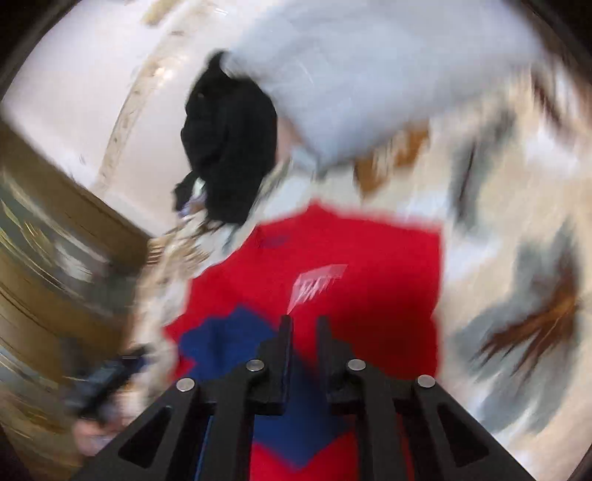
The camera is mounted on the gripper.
Q1. Could you figure out which of the point at (401, 176) and the point at (284, 357) is farther away? Answer in a sentence.
A1. Between the point at (401, 176) and the point at (284, 357), the greater distance from the camera belongs to the point at (401, 176).

Q2. Which is nearer in depth, the point at (348, 358) or the point at (192, 204)? Answer in a sentence.
A2. Checking the point at (348, 358) against the point at (192, 204), the one with less depth is the point at (348, 358).

Q3. What's the spatial distance between the point at (489, 336) and the point at (348, 358)? Answer in a sentence.
A3. Between the point at (489, 336) and the point at (348, 358), the distance is 4.7 inches.

Q4. Can you see whether the point at (309, 232) or the point at (366, 374) is farther from the camera? Answer in a sentence.
A4. In this photo, of the point at (309, 232) and the point at (366, 374), the more distant one is the point at (309, 232).

Q5. How far does the point at (489, 336) lie from the point of view of this shot? Answer in a sentence.
A5. The camera is separated from the point at (489, 336) by 4.4 inches.

Q6. Measure the straight-line distance from the point at (192, 204) to the point at (309, 232). Answer in a sentence.
A6. distance from the point at (192, 204) to the point at (309, 232) is roughly 19.1 inches

